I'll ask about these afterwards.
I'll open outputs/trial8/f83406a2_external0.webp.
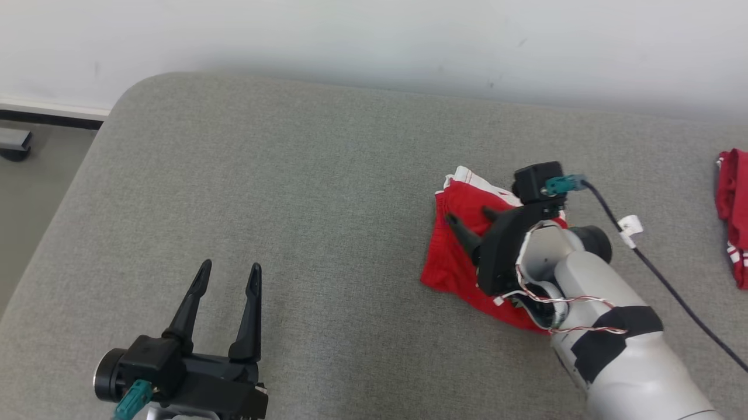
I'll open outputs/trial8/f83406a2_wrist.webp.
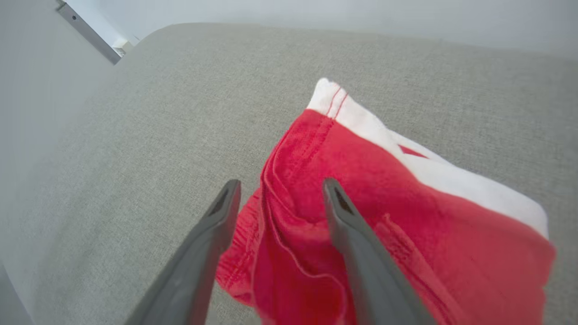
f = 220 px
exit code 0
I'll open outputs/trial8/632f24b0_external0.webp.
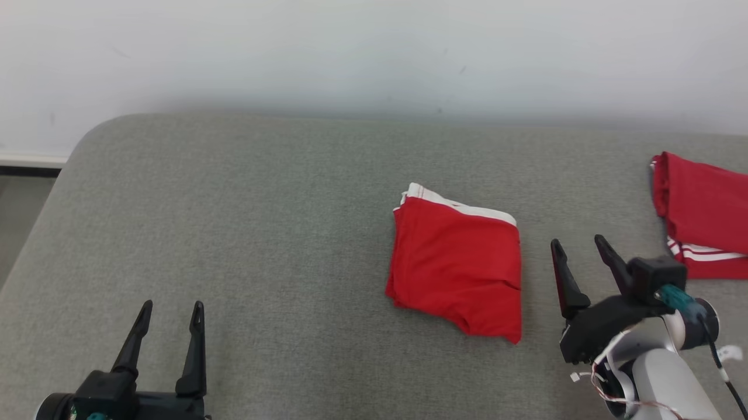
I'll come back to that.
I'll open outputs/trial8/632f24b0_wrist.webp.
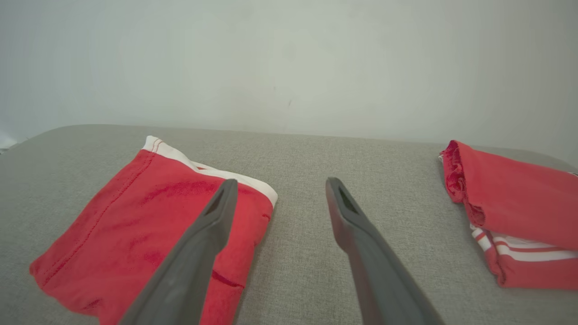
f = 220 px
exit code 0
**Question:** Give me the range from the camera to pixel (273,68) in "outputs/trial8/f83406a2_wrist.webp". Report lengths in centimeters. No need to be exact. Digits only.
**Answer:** 25

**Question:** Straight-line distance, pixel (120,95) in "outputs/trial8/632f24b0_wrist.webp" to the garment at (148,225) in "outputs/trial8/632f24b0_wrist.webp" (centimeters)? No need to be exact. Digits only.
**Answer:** 57

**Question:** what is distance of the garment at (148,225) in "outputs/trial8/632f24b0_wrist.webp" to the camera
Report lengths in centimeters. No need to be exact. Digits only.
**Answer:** 18

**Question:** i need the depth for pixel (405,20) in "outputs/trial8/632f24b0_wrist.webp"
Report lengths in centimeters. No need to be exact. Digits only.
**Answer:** 38

